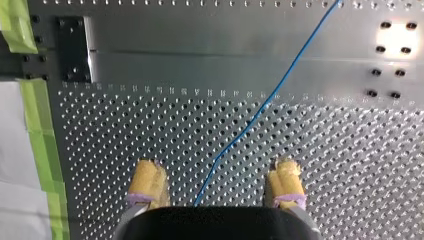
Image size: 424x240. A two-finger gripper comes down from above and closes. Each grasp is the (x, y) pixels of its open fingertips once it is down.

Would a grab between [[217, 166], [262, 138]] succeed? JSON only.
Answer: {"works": false, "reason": "misses"}

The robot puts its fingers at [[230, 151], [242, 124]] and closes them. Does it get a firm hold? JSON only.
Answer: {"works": false, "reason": "slips"}

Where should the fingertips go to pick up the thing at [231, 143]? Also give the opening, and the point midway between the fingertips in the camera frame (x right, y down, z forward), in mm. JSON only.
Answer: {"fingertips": [[212, 157], [255, 127]], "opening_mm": 87, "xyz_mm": [31, 23, 470]}

